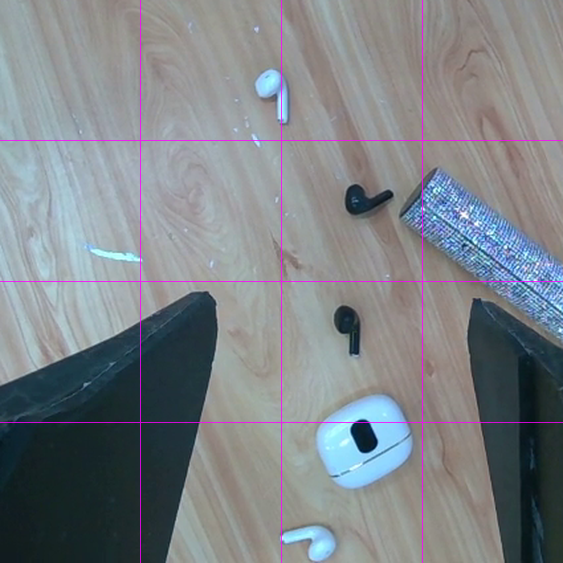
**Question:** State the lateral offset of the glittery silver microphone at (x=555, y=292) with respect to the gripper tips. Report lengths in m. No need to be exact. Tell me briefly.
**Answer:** Estimate: 0.12 meters right.

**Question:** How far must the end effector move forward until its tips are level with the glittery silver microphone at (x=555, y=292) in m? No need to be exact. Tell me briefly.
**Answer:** Approximately 0.11 meters.

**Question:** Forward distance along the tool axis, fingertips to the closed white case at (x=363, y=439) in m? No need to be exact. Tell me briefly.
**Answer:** About 0.04 meters.

